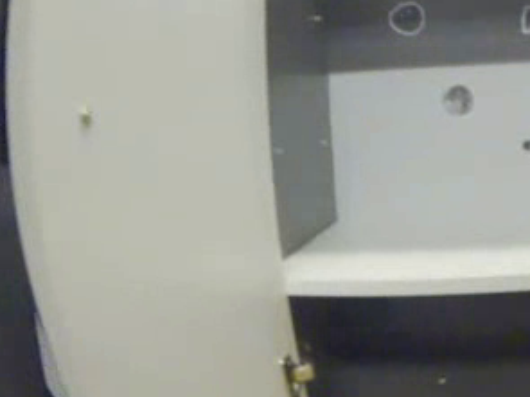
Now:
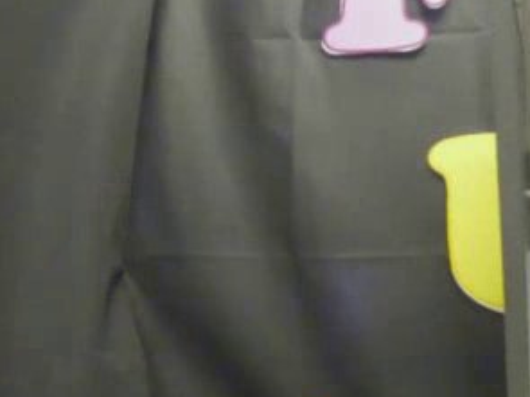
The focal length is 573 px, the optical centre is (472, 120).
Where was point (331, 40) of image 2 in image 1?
out of view
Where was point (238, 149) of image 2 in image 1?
hidden
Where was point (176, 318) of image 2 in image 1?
hidden
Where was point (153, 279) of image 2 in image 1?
hidden
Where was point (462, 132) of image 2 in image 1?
out of view
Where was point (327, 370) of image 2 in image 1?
hidden
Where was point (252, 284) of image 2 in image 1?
hidden
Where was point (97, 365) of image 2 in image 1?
out of view
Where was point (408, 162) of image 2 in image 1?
hidden
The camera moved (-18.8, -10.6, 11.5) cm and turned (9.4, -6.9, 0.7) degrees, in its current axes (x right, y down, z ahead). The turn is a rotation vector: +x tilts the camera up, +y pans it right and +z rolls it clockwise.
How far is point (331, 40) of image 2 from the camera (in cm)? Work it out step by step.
Match in image 1: out of view, so can't triangulate
Estimated depth ≈ 98.8 cm
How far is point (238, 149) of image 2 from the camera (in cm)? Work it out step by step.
Match in image 1: hidden, so can't triangulate
Estimated depth ≈ 90.2 cm
